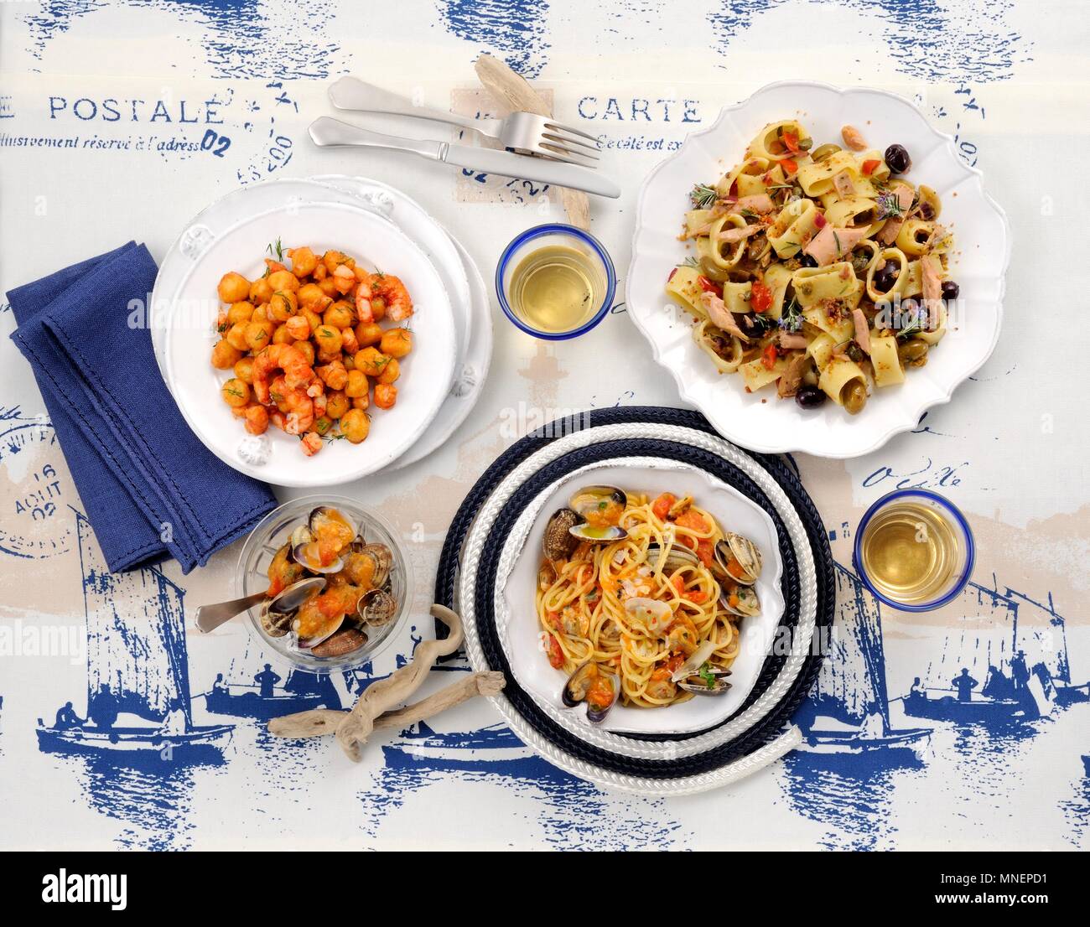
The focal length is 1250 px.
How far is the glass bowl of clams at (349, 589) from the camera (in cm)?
83.9
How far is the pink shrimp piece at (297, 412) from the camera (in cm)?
82.4
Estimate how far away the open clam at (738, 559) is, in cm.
83.2
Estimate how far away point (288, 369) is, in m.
0.819
